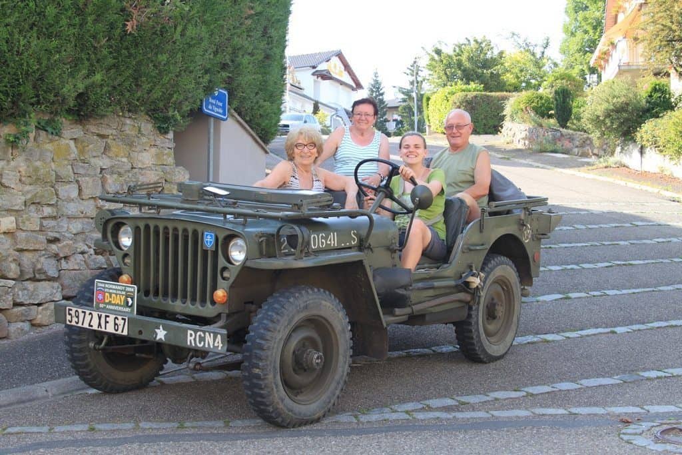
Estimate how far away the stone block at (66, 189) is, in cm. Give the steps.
Endpoints: (56, 190), (78, 190)
Actual size: about 22.7 cm
Size in the image = 78 - 56 = 22 px
Focal length: about 790 px
Distance from the camera = focal length * actual size / size in the image = 790 * 22.7 / 22 = 815.1 cm
